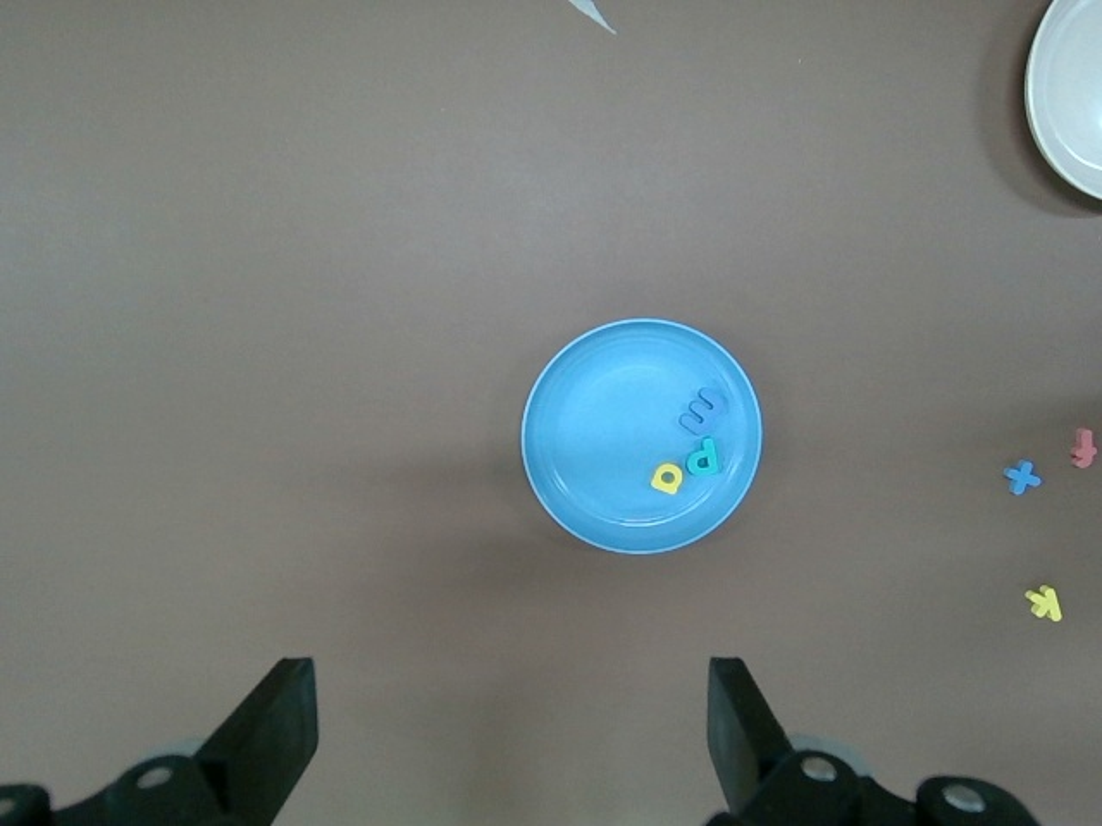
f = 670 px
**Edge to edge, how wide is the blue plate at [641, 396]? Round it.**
Maybe 20 cm.

